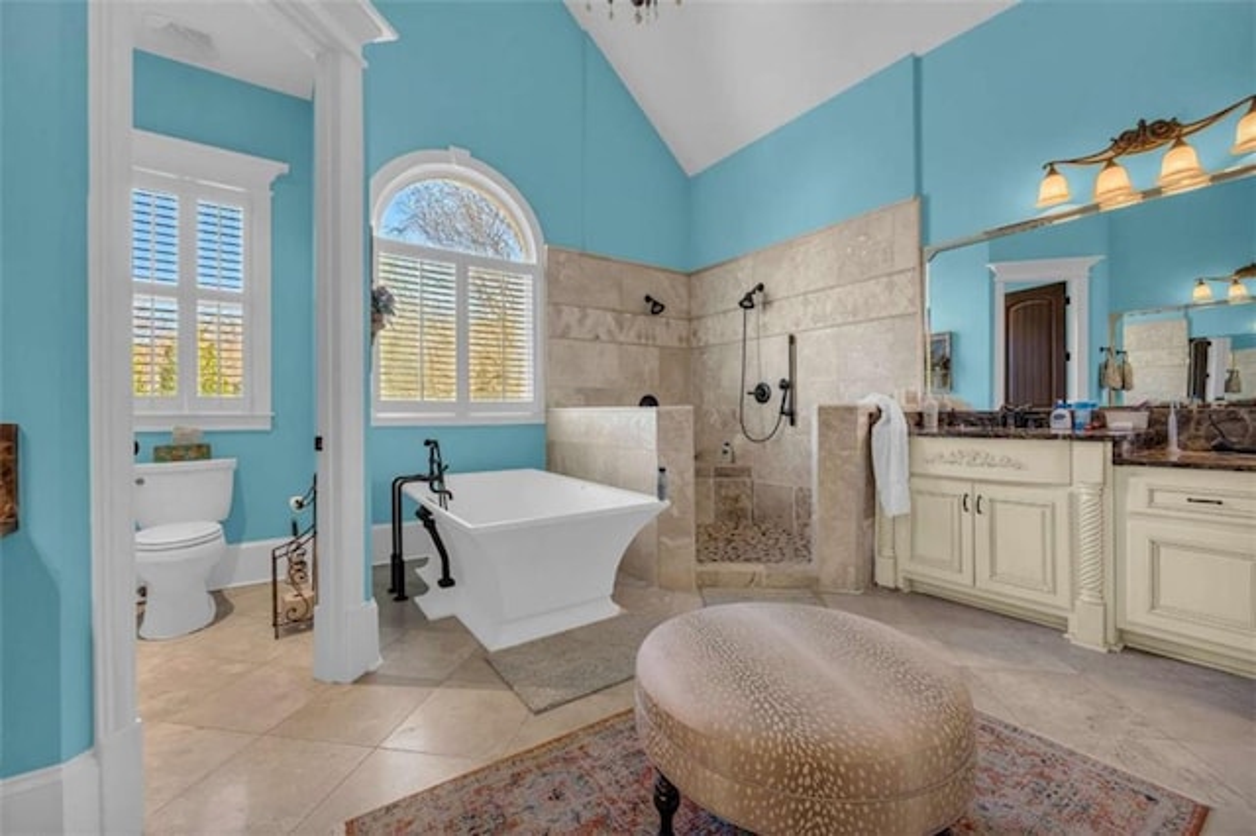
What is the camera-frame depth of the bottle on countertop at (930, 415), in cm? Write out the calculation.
Edge pixels: (930, 392), (930, 433)
Actual size across the view ≈ 22.8 cm
Size in the image = 433 - 392 = 41 px
Focal length ≈ 510 px
Distance from the camera = focal length * actual size / size in the image = 510 * 22.8 / 41 = 283.6 cm
